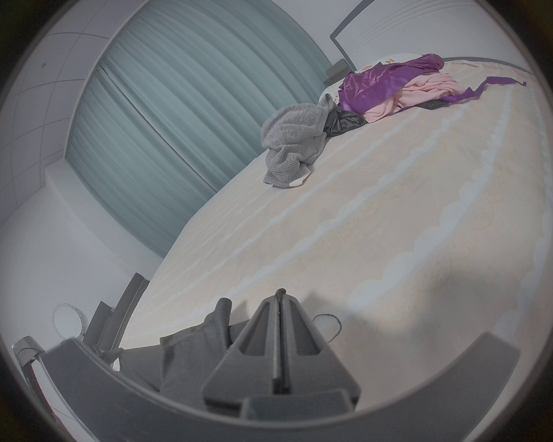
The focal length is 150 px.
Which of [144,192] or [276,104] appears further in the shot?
[144,192]

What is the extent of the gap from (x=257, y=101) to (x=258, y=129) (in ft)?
0.847

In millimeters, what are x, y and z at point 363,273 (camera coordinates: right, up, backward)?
(61, -36, -92)

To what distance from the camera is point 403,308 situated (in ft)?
0.200

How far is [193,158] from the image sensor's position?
1.328m

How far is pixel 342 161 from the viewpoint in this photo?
0.698 feet

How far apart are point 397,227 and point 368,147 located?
15.9 centimetres

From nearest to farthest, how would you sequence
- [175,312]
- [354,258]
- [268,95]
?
[354,258] < [175,312] < [268,95]

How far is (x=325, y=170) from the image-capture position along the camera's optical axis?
22.8cm

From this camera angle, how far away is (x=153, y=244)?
1.898 metres

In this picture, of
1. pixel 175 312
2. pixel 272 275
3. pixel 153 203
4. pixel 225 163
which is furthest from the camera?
pixel 153 203

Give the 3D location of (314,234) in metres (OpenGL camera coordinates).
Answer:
(0.039, -0.013, -0.150)

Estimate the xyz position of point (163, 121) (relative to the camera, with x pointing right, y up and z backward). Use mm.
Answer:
(-1098, 979, -1070)

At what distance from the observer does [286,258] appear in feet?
0.501

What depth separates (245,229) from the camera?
27.1 cm

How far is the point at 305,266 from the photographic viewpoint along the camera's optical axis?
130 millimetres

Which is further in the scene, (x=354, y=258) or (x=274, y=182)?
(x=274, y=182)

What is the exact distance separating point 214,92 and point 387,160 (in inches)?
60.29

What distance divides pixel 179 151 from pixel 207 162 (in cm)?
33.0

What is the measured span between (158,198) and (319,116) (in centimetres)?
196.2

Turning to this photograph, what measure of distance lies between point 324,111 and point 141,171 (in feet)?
6.495

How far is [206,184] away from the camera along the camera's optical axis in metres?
1.487

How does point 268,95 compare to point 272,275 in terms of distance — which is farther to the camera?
point 268,95
